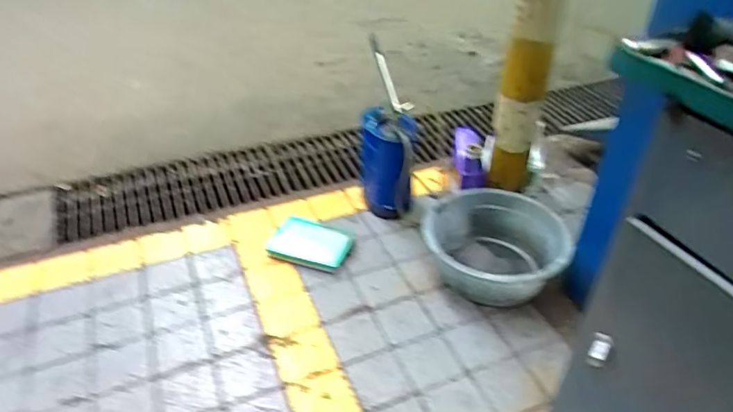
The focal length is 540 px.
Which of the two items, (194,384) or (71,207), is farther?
(71,207)

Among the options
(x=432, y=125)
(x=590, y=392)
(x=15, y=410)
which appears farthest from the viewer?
(x=432, y=125)

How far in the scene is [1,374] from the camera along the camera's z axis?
144.9 cm

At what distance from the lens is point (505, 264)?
179.0cm

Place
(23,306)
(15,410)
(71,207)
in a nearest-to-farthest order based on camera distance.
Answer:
(15,410) → (23,306) → (71,207)

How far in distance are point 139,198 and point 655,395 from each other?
1.930 metres

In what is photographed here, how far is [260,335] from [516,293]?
745 millimetres

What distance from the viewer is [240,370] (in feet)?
4.725

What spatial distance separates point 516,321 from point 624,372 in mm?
625

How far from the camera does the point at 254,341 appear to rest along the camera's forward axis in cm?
152.0

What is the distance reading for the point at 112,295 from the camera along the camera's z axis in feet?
5.417

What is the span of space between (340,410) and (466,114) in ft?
5.210

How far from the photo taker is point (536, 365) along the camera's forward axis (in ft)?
4.740

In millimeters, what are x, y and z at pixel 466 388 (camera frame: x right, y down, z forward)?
(260, 477, 1396)

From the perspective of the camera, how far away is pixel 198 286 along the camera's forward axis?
168.3cm

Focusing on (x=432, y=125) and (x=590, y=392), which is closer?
(x=590, y=392)

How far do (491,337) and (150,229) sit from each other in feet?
4.079

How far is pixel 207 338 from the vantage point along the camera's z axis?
153.5 cm

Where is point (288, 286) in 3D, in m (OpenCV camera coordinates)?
(-0.251, 0.260, 1.721)

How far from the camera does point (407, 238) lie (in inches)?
73.17

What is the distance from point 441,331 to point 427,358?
0.353ft

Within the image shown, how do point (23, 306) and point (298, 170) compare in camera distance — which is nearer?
point (23, 306)

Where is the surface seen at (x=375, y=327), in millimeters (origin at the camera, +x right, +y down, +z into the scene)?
(25, 352, 1549)
